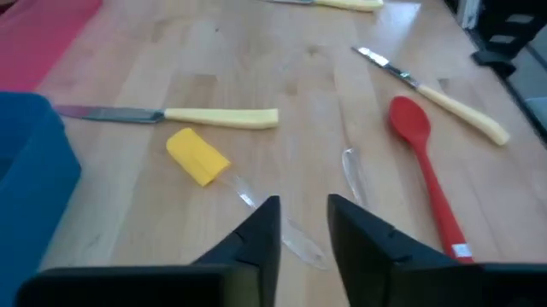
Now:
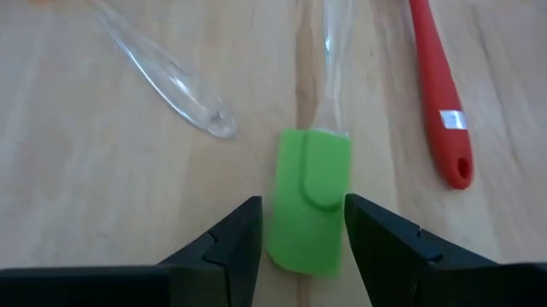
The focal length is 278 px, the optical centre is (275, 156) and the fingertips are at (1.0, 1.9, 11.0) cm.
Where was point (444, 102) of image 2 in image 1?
[454, 238]
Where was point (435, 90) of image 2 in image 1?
[447, 229]
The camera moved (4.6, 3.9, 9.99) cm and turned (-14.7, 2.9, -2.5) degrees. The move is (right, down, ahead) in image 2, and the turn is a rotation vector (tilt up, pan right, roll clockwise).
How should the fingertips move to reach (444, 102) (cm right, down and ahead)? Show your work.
Same point in image 1: (454, 238)
Lens distortion: small
Without the rotation = (454, 238) rotated by (14.7, -2.9, 2.5) degrees = (426, 170)
Disparity in y = 170 - 102 = 68 px
Pixels from centre = 170 - 156 = 14 px
Depth = (focal length * move down - pixels from centre * move ahead) / disparity = (278 * 3.9 - 14 * 9.99) / 68 = (1084.2 - 139.86) / 68 = 944.34 / 68 = 13.9 cm
Right of the camera = (x - centre x) * depth / focal length = (444 - 275) * 13.9 / 278 = 8.4 cm
Down from the camera = (y - centre y) * depth / focal length = (102 - 156) * 13.9 / 278 = -2.7 cm
Offset = (right, down, depth) - fingertips = (8.4, -2.7, 13.9) - (1.0, 1.9, 11.0) = (7.4, -4.6, 2.9) cm
Between the fingers? no
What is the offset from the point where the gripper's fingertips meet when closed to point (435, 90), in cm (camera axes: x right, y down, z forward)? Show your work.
Same point in image 1: (447, 229)
Lens distortion: small
Without the rotation = (447, 229) rotated by (14.7, -2.9, 2.5) degrees = (421, 162)
Disparity in y = 162 - 90 = 72 px
Pixels from centre = 162 - 156 = 6 px
Depth = (focal length * move down - pixels from centre * move ahead) / disparity = (278 * 3.9 - 6 * 9.99) / 72 = (1084.2 - 59.94) / 72 = 1024.26 / 72 = 14.2 cm
Right of the camera = (x - centre x) * depth / focal length = (435 - 275) * 14.2 / 278 = 8.2 cm
Down from the camera = (y - centre y) * depth / focal length = (90 - 156) * 14.2 / 278 = -3.4 cm
Offset = (right, down, depth) - fingertips = (8.2, -3.4, 14.2) - (1.0, 1.9, 11.0) = (7.2, -5.3, 3.2) cm
Between the fingers? no
